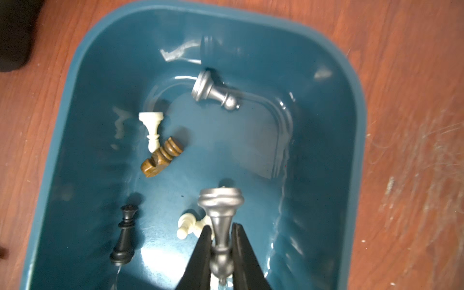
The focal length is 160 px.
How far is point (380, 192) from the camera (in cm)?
15.3
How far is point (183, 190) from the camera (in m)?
0.147
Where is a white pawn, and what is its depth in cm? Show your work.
Location: (150, 118)
Edge pixels: (151, 112), (151, 152)
Size in pixels = 152 − 112 = 40 px
Actual size ≈ 3.3 cm
Distance from the camera = focal length × actual size ÷ size in pixels = 160 × 3.3 ÷ 40 = 13.2 cm
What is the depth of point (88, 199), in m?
0.116
